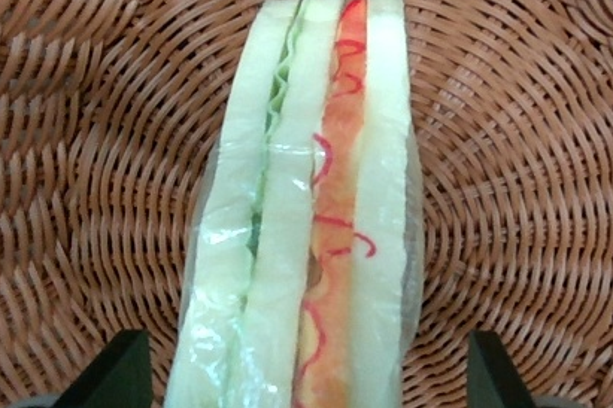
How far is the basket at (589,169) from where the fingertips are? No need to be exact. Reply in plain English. 12 cm.
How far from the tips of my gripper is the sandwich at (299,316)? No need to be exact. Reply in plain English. I'd put it at 4 cm.
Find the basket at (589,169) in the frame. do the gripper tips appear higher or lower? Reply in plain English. In the frame, the gripper tips appear lower than the basket at (589,169).
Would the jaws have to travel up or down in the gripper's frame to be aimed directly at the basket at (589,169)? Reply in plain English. Move the gripper up.
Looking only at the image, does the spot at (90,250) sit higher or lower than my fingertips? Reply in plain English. In the image, the spot at (90,250) appears higher than the fingertips.
